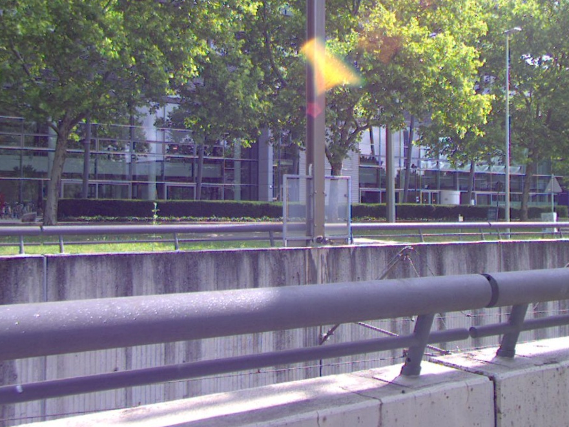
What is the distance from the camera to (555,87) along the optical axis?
34.6 metres

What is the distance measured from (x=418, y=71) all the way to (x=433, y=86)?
5.63ft

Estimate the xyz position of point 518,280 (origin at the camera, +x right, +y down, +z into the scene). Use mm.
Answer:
(5457, 1488, 15419)

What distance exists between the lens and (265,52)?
28.8 meters

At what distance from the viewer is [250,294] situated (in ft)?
36.9

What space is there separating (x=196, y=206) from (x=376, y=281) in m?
23.7

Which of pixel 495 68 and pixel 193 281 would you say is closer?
pixel 193 281

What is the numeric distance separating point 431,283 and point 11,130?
1677 inches

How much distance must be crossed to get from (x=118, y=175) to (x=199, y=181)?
1590cm

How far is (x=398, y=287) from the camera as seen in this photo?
13.3 meters

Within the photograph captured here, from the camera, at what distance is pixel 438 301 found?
45.7 ft

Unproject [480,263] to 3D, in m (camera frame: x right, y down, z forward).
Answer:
(4.37, 1.07, 14.67)

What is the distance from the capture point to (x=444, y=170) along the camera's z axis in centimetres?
7471

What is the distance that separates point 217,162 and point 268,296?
154 ft

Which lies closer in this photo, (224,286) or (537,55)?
(224,286)

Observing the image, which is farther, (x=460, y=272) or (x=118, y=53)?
(x=118, y=53)

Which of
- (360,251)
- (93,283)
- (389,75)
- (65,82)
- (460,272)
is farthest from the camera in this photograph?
(389,75)

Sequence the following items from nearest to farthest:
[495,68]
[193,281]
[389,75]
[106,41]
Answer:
[193,281] → [106,41] → [389,75] → [495,68]

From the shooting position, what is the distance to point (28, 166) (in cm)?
4346

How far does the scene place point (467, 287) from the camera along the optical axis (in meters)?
14.4

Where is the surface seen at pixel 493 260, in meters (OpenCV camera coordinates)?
(4.73, 1.02, 14.96)

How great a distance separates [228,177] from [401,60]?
3742cm

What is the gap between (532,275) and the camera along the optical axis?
51.7ft
